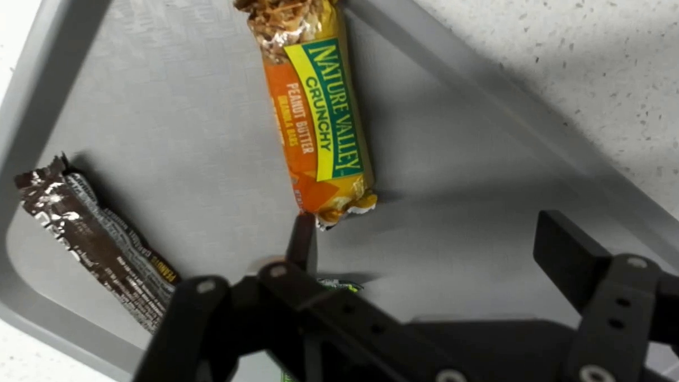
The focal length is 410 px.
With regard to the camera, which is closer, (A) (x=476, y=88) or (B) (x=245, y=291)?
(B) (x=245, y=291)

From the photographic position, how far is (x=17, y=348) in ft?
1.005

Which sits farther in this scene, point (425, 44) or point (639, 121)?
point (639, 121)

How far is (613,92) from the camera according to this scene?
20.7 centimetres

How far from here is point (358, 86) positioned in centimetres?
21.3

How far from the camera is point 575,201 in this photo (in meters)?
0.229

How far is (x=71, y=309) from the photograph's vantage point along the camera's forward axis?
11.18 inches

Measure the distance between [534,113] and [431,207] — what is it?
0.245 ft

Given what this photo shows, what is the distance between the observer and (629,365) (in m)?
0.071

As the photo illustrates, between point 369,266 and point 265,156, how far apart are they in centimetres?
9.3

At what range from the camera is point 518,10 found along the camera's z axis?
196mm

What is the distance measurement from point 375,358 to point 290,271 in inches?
1.67

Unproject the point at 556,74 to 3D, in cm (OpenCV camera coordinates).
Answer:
(11.1, -6.0, 20.6)

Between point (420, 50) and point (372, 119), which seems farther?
point (372, 119)

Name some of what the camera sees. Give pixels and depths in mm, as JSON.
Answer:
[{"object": "dark brown bar", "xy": [100, 238], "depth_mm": 228}, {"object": "orange-yellow granola bar", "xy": [317, 114], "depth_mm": 193}]

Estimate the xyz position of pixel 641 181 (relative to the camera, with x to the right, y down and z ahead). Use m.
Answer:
(0.169, -0.005, 0.225)

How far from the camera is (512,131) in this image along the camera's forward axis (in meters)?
0.214

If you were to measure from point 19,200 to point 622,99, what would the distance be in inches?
13.69
